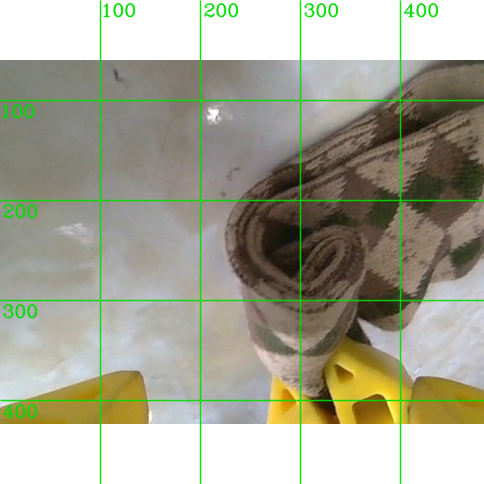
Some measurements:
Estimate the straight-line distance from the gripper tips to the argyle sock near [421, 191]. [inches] 2.7 inches, roughly.
